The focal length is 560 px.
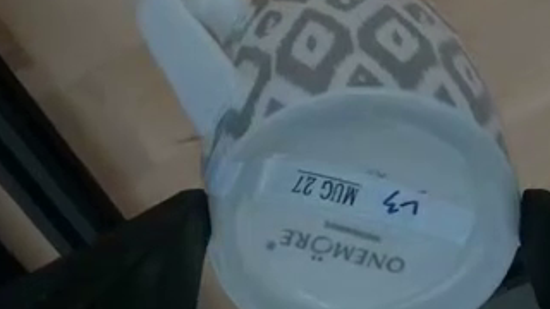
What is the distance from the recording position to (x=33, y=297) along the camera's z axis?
67 millimetres

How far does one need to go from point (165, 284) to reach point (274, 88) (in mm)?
40

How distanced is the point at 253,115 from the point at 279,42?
2.1 centimetres

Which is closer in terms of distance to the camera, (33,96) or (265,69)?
(265,69)

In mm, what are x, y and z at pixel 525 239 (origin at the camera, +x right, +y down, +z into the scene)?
(47, 16, 102)

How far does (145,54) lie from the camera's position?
0.202m

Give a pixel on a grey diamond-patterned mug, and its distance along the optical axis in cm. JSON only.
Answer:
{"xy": [356, 133], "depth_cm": 10.0}

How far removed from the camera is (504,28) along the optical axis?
188mm

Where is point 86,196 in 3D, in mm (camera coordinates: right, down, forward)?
(-72, 16, 220)

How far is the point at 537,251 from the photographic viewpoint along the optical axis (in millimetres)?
96

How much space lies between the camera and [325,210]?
0.108 meters

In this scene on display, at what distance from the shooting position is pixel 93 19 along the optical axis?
19.8 centimetres

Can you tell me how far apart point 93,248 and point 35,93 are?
0.494 ft

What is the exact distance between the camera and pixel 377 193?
10.5 cm

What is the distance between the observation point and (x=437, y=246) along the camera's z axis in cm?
10.9

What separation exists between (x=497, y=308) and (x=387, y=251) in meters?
0.156

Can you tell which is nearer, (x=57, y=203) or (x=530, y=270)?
(x=530, y=270)

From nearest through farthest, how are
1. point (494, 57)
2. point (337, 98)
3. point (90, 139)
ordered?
point (337, 98) → point (494, 57) → point (90, 139)
